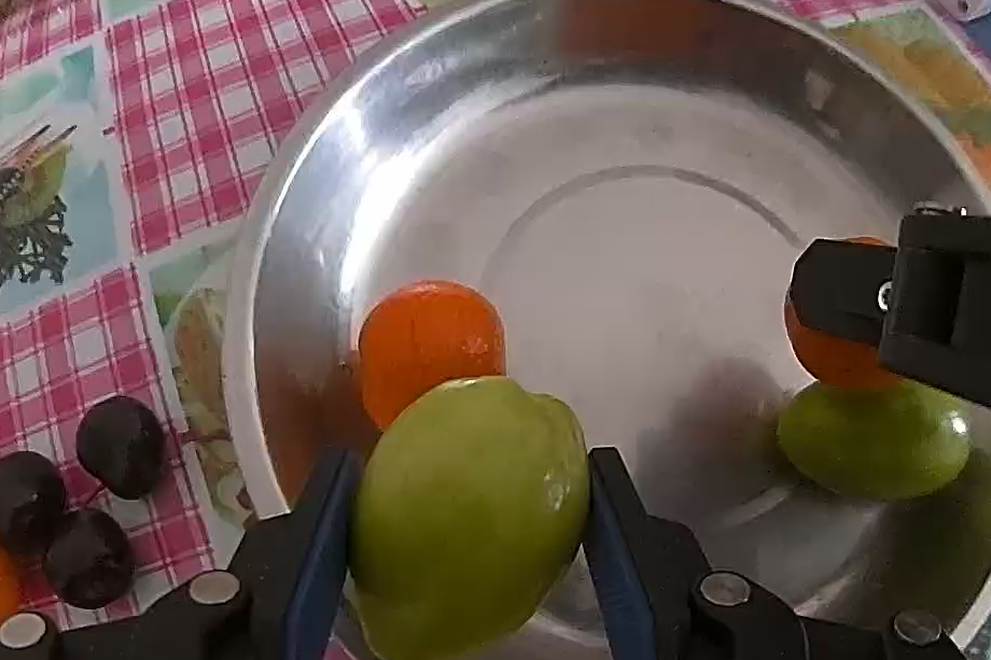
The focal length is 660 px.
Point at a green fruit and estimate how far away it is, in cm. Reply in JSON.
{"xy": [470, 509], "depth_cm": 9.2}
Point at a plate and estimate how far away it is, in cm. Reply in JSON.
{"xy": [625, 159], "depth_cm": 20.4}
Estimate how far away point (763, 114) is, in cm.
20.8
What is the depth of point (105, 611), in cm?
14.9
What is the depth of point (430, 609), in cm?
9.2
